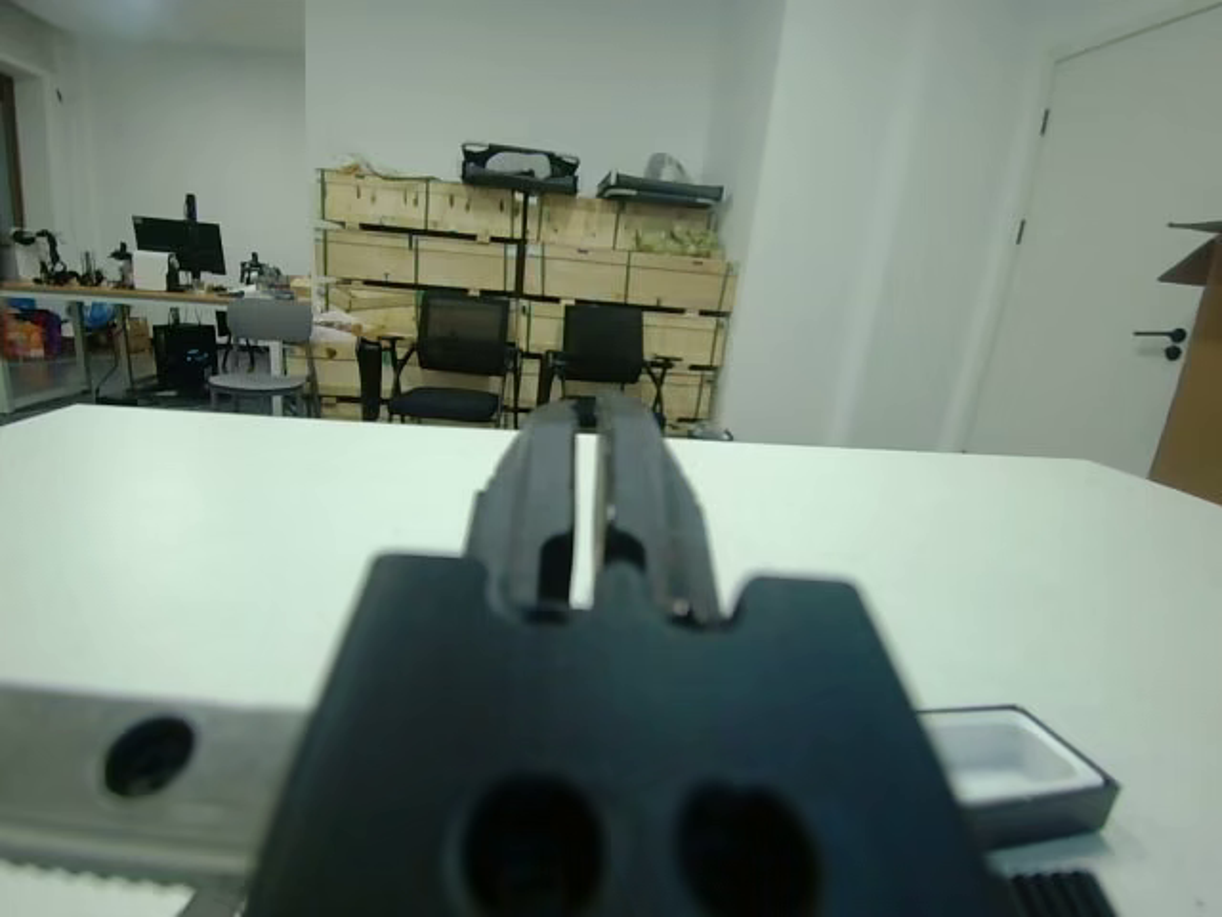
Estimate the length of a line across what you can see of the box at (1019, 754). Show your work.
True size ≈ 5.8 cm
Endpoints: (1010, 706), (1035, 841)
Size in the image = √((1035 − 1010)² + (841 − 706)²) = 137 px
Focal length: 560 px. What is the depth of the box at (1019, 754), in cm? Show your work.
Depth = focal length × true size ÷ size in the image = 560 × 5.8 ÷ 137 = 23.7 cm
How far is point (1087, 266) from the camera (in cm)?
212.0
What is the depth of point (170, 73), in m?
3.42
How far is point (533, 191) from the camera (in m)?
2.98
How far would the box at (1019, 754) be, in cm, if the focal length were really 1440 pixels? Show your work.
Depth = focal length × true size ÷ size in the image = 1440 × 5.8 ÷ 137 = 61.0 cm
